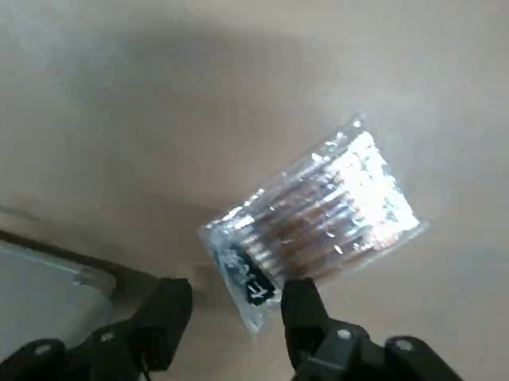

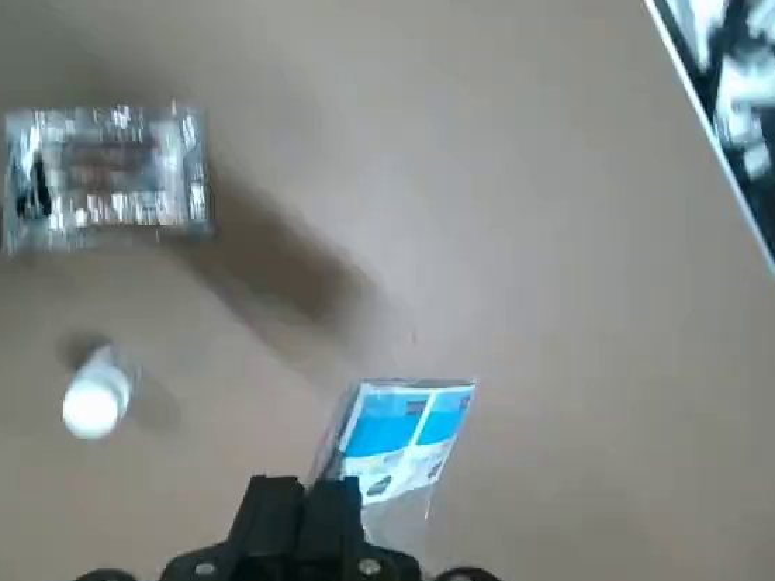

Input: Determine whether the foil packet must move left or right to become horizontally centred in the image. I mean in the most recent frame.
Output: Right
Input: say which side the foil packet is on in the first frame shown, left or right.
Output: Right
